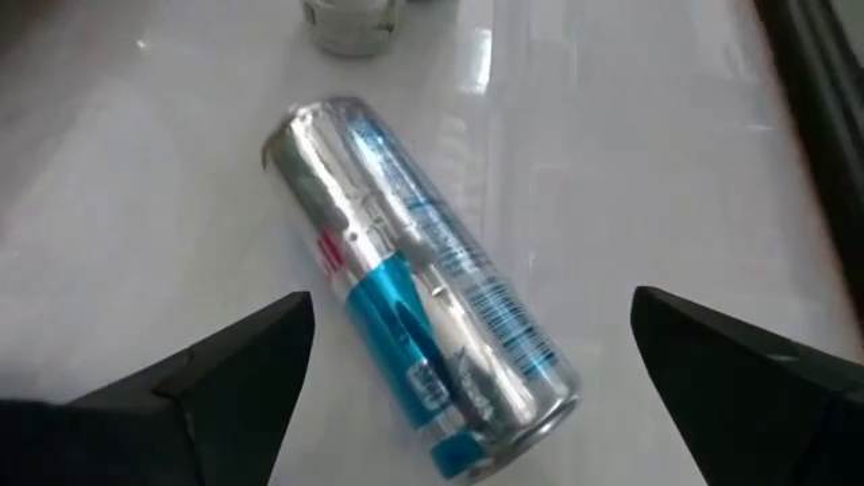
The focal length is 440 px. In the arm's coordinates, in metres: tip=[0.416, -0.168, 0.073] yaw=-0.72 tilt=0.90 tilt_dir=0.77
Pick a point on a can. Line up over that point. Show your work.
Can: at (481, 377)
Spot straight below the gripper: (456, 348)
Offset right in the picture ≈ 0.008 m
Offset up in the picture ≈ -0.008 m
Picture right, in the arm's axes = (cos(yaw), sin(yaw)) = (cos(-0.72), sin(-0.72)) = (0.752, -0.659)
Picture up, in the arm's axes = (-sin(yaw), cos(yaw)) = (0.659, 0.752)
Move = offset right · picture right + offset up · picture up = 0.008 · (0.752, -0.659) + (-0.008) · (0.659, 0.752) = (0.001, -0.011) m
Goal = tip + move = (0.416, -0.168) + (0.001, -0.011) = (0.417, -0.179) m
Length of the move = √(0.001² + (-0.011)²) = 0.011 m
Lined up before moving (within 0.02 m)? 0.011 < 0.02, so yes
